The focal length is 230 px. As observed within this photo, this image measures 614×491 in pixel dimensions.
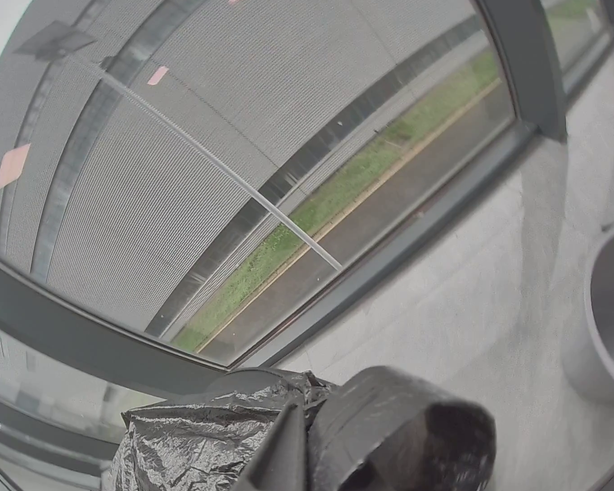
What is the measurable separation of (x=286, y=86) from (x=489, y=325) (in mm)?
630

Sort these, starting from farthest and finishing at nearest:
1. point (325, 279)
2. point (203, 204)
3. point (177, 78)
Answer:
point (325, 279) > point (203, 204) > point (177, 78)

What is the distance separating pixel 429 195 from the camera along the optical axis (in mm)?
632

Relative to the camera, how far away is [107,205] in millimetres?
384

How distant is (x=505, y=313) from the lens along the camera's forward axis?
39.1cm

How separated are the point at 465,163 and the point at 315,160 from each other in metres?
0.478

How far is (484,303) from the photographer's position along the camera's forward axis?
435mm

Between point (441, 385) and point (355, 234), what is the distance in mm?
420

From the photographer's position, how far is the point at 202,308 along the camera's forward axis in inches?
22.67

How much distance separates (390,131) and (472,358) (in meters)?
0.530

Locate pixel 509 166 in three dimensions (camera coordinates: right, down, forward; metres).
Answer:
(0.614, -0.264, 0.568)

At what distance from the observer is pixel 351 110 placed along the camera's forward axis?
0.459m

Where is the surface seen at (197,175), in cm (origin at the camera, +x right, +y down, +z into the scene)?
(-21.1, -14.1, 42.7)

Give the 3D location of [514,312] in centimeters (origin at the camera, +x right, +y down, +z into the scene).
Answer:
(44.2, 12.6, 38.0)

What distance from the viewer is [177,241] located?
0.473m

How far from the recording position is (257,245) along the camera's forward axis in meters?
0.543

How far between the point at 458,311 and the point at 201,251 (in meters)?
0.603

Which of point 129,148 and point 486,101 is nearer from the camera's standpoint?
point 129,148

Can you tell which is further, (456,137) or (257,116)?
(456,137)

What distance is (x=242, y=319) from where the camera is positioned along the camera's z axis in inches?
25.05

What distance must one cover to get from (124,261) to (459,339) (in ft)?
2.520

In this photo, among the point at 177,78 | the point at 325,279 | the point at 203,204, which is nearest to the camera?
the point at 177,78
